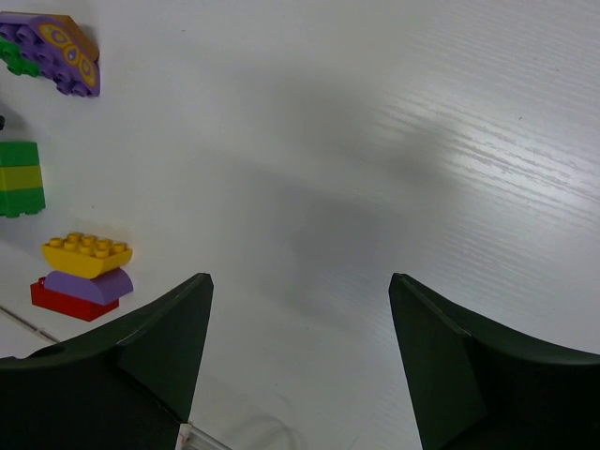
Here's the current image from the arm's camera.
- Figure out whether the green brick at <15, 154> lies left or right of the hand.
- Left.
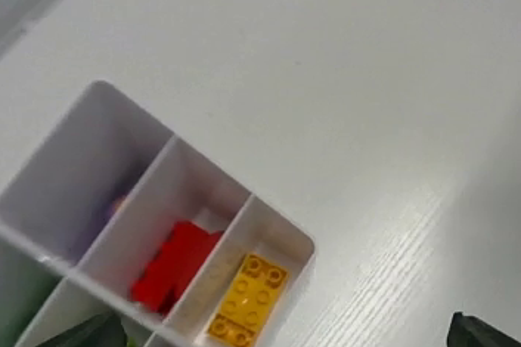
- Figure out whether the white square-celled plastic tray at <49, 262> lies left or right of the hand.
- Left.
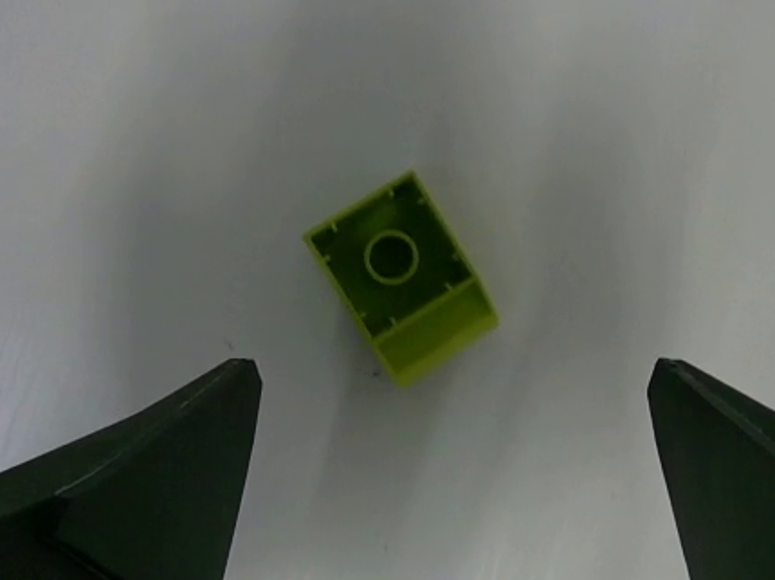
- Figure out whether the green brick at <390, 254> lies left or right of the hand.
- Left.
